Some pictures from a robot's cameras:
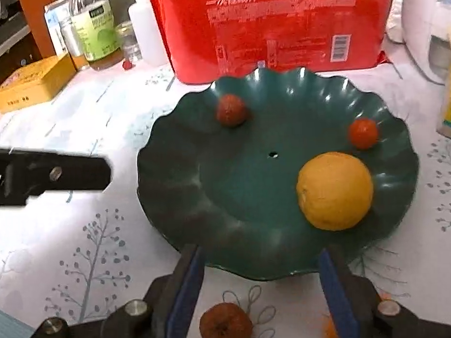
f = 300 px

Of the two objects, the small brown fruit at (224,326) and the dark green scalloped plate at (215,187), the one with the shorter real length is the small brown fruit.
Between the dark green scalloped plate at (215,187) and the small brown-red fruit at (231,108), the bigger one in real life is the dark green scalloped plate.
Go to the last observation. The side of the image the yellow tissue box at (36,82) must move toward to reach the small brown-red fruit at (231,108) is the right.
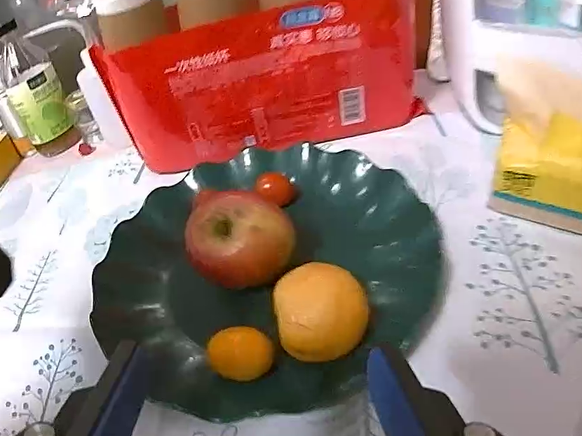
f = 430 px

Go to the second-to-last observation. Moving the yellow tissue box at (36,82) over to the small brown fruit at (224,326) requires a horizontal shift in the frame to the right.
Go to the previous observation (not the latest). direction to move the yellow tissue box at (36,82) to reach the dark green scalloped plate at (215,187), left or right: right
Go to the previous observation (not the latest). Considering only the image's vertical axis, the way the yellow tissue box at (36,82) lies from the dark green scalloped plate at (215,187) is up.
